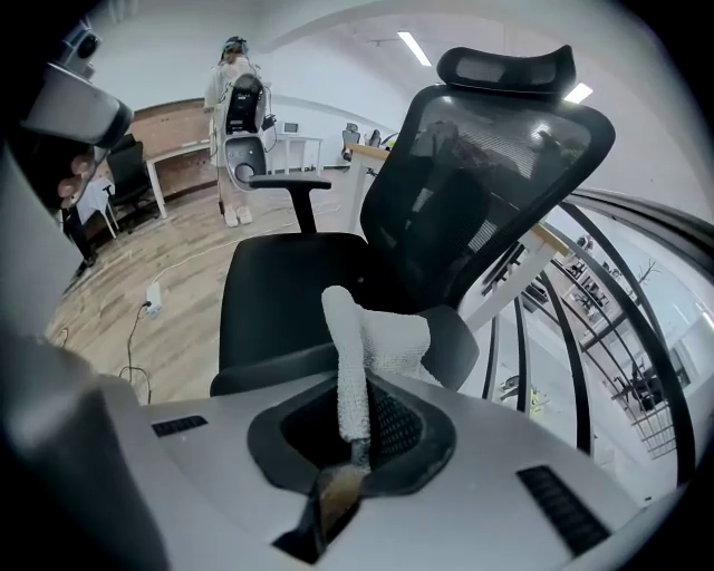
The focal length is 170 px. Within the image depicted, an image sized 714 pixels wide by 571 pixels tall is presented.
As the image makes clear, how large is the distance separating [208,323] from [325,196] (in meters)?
2.100

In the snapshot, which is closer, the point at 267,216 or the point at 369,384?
the point at 369,384

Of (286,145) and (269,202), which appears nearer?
(269,202)

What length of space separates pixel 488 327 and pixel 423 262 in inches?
27.49

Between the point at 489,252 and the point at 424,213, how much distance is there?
0.567ft

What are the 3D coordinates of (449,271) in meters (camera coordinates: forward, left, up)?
(0.310, -0.179, 0.032)

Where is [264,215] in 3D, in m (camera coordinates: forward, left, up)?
(1.517, 0.956, 0.736)

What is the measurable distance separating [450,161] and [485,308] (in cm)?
50.9

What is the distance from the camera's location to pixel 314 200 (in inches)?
78.79

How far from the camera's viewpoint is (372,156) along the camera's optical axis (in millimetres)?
506

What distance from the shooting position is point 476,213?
10.11 inches

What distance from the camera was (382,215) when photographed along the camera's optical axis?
47.6cm

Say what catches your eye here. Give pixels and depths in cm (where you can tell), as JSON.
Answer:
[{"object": "soft white cloth", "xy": [373, 340], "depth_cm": 11.8}, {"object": "black padded chair armrest", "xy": [454, 335]}]

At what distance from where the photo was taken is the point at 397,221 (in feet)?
1.405

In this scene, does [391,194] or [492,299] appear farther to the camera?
[492,299]

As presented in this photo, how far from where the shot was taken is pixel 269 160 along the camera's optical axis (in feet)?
7.732

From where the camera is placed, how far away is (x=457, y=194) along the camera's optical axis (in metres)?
0.283

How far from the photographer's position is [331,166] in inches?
141.79
